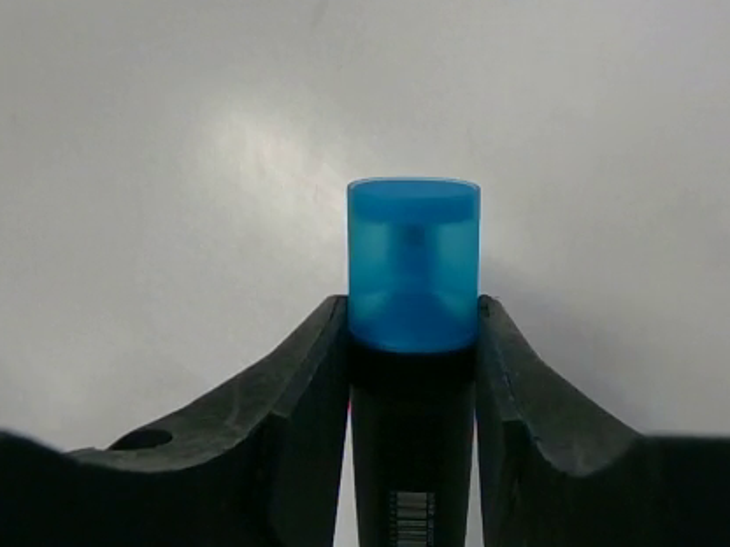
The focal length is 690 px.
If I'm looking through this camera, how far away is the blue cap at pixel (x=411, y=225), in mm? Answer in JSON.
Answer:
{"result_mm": 129}
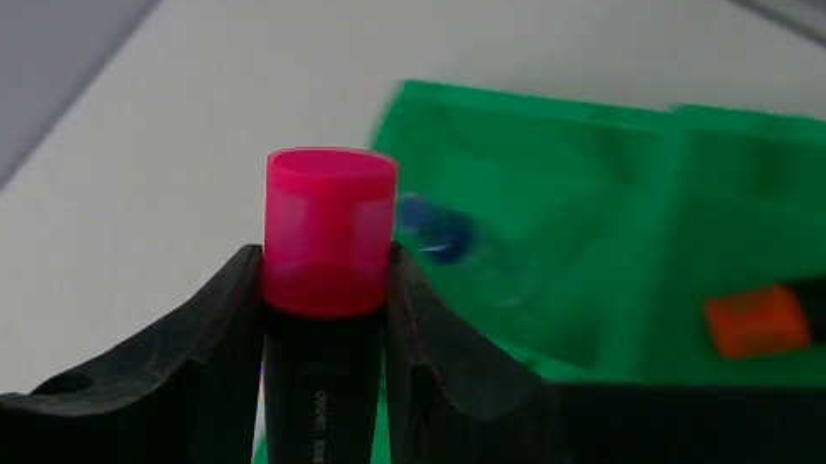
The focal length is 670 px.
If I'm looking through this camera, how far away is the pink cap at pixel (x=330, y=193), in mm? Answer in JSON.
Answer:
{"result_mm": 119}
